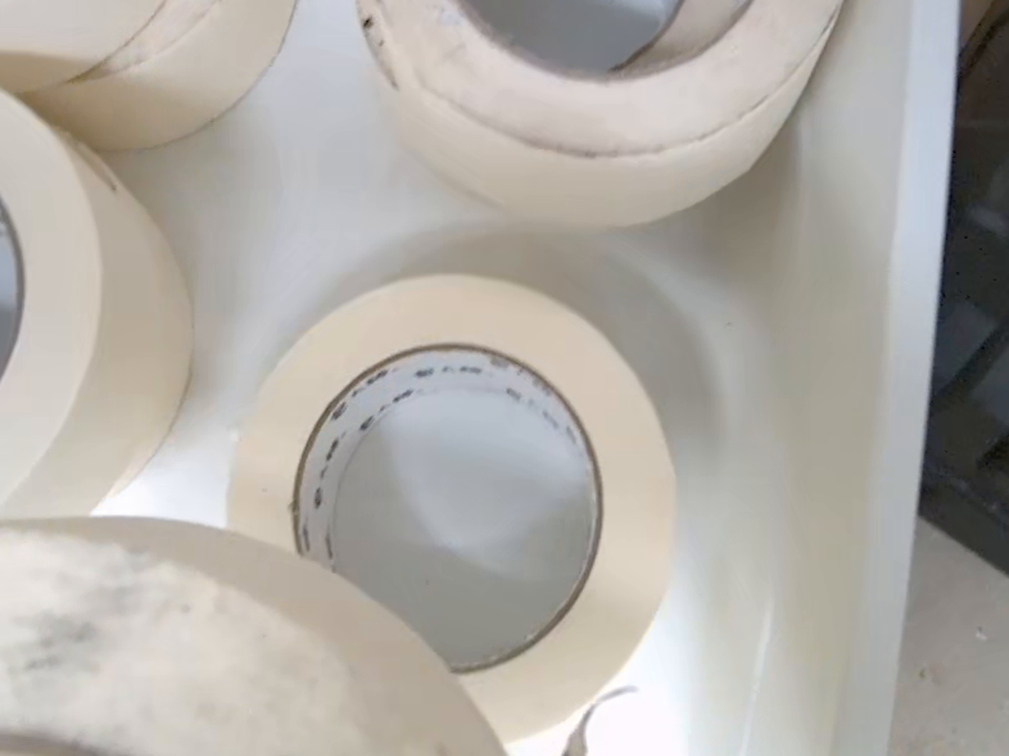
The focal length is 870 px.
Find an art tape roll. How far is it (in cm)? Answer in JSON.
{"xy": [452, 453], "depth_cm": 26.1}
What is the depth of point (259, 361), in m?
0.272
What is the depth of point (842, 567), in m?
0.168
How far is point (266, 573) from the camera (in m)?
0.083
